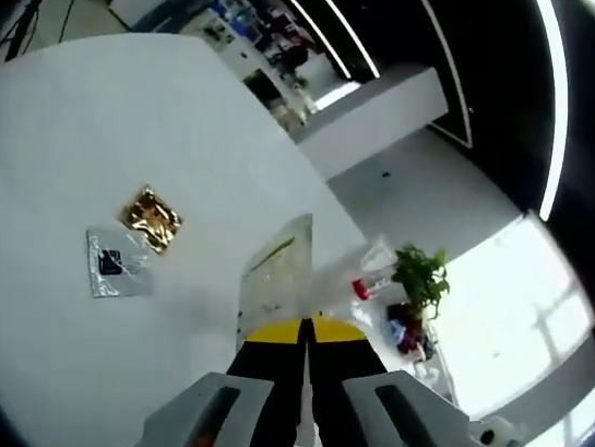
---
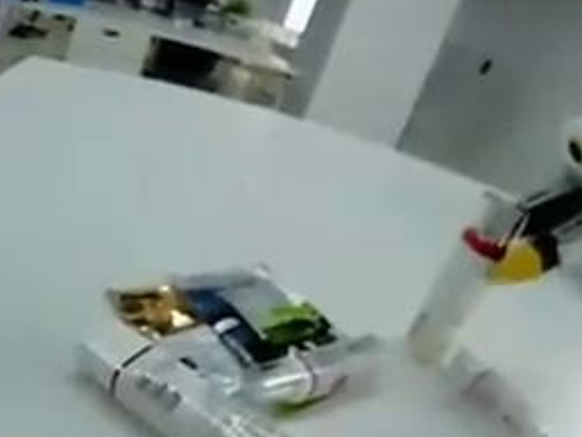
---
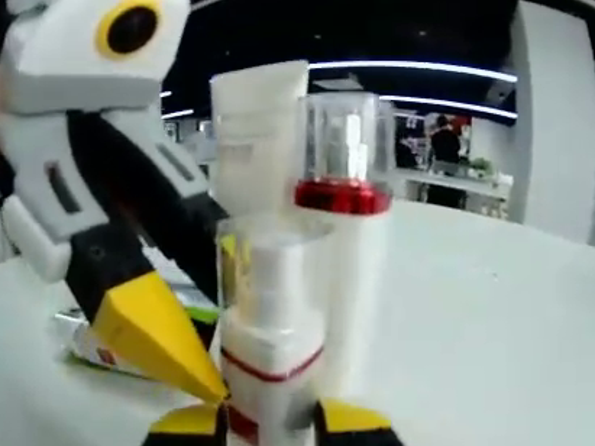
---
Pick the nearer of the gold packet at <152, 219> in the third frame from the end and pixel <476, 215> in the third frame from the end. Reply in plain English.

The nearer one is the gold packet at <152, 219> in the third frame from the end.

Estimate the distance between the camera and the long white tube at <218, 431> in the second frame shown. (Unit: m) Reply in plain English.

Maybe 0.24 meters.

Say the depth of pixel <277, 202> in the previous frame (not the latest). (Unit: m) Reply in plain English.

About 0.65 meters.

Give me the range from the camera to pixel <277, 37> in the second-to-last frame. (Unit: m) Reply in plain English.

It's 4.83 meters away.

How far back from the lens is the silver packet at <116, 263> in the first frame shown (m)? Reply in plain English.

It's roughly 0.16 meters from the lens.

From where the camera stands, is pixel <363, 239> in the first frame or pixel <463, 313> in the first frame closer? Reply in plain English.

Pixel <363, 239> in the first frame is nearer.

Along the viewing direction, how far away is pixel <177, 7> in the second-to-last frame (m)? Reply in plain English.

Pixel <177, 7> in the second-to-last frame sits about 3.35 meters away.

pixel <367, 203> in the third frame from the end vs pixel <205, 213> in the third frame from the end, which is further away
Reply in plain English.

Pixel <367, 203> in the third frame from the end is farther.

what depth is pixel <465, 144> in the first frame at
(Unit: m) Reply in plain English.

That's 2.48 meters.

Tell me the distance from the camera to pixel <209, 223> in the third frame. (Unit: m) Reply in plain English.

0.12 meters from the camera.

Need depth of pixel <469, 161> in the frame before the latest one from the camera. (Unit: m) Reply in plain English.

Looks like 3.16 meters.

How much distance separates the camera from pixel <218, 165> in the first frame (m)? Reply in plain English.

It's 0.39 meters away.

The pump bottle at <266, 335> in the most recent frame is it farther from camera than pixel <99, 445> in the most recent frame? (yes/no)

No.

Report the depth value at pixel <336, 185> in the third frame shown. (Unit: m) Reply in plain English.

Close to 0.12 meters.

